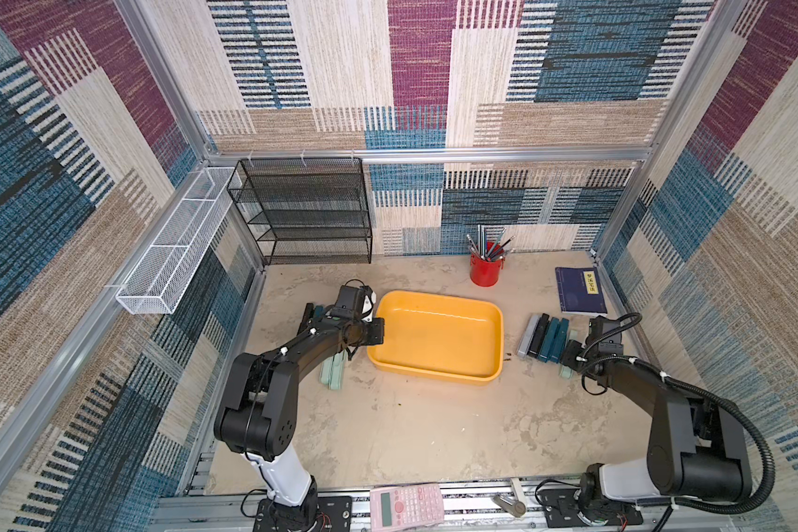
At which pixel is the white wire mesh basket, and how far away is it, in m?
(158, 278), 0.722 m
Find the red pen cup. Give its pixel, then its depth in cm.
(484, 272), 111.5 cm
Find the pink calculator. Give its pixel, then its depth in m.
(399, 506), 0.751 m
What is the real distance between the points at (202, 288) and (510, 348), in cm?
85.2
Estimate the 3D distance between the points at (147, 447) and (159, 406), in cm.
8.2
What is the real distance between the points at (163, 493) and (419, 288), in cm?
81.8
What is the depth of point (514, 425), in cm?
87.3
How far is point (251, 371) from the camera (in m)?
0.50
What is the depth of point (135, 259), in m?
0.69
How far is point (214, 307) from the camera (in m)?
1.00
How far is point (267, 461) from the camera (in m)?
0.50
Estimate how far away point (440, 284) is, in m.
1.16
